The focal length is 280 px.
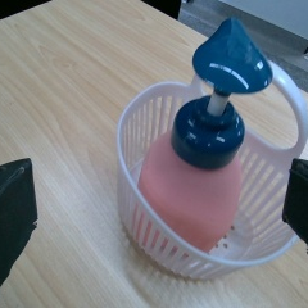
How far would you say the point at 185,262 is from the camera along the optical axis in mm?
179

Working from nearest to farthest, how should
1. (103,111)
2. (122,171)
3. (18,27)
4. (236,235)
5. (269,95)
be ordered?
(122,171), (236,235), (103,111), (269,95), (18,27)

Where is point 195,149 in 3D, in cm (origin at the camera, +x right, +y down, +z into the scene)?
(2.1, -0.2, 14.4)

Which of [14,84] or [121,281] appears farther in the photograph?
[14,84]

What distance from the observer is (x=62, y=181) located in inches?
10.54

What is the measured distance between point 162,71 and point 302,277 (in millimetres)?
278

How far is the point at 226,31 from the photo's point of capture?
12.4 cm

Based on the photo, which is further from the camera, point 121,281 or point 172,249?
point 121,281

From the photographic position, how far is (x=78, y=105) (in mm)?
328

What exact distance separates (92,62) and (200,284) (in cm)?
30.2

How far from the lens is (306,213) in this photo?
8.4 cm

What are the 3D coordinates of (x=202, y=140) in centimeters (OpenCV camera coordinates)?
(2.4, -0.7, 14.2)

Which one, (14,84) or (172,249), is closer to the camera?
(172,249)

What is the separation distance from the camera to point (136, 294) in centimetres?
21.6

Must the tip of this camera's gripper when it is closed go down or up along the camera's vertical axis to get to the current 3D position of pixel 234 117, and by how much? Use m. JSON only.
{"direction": "up", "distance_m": 0.025}

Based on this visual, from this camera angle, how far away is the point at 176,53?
403 mm

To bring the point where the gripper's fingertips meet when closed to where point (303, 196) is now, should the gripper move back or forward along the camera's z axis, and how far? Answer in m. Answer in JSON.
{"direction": "back", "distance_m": 0.028}

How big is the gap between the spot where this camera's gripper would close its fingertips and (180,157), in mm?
43

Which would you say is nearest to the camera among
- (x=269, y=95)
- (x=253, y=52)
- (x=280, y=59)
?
(x=253, y=52)

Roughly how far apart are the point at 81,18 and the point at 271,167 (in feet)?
1.266

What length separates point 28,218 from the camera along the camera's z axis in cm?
8.2

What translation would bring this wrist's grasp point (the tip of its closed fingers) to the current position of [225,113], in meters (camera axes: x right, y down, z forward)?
(0.034, -0.026, 0.027)

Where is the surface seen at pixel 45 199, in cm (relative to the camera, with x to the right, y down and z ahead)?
(-10.2, 4.3, 25.5)

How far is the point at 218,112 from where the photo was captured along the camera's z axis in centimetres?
13.6

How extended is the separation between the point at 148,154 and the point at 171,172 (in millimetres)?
26

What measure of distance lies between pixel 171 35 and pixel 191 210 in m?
0.341

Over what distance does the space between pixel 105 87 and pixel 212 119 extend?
24.0 centimetres
